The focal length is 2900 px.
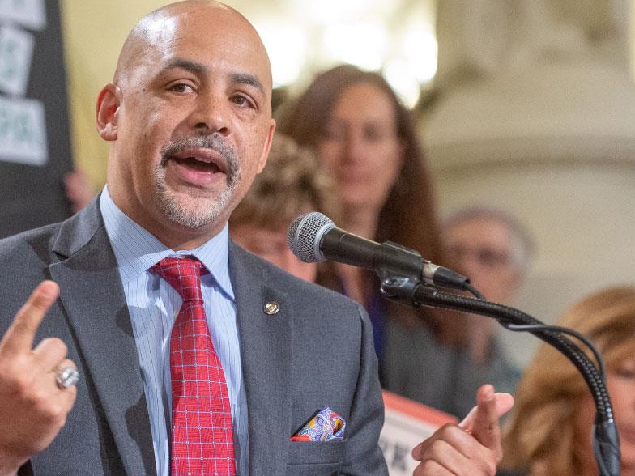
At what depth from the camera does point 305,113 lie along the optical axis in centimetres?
748

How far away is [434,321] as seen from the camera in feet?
24.7

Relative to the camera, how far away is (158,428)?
3.96 m

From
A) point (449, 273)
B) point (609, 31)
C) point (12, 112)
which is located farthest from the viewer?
point (609, 31)

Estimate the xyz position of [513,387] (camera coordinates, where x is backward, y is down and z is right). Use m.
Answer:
(-7.84, 0.40, 0.53)

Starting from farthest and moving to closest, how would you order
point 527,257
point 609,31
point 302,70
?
point 302,70 > point 609,31 > point 527,257

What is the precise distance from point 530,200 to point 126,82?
6.45 m

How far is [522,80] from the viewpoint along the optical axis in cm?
1094

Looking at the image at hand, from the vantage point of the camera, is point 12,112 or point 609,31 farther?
point 609,31

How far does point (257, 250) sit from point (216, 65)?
2.16 meters

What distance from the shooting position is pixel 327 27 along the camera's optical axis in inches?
947

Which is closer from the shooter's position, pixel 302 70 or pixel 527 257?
pixel 527 257

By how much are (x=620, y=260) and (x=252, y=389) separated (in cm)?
644

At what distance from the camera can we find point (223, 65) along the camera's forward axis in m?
4.21

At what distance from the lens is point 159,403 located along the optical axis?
4.00 metres

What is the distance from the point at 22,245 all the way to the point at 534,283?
604 cm

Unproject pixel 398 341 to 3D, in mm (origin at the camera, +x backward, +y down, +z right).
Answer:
(-7251, 258, 203)

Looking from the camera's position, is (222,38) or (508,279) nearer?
(222,38)

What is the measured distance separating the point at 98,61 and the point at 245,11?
6.88 feet

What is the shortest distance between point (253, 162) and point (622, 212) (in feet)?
21.1

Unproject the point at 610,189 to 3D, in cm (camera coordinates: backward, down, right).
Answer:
(-1062, -18, 107)

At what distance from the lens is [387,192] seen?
25.4ft

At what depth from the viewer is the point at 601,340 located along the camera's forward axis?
22.8 feet
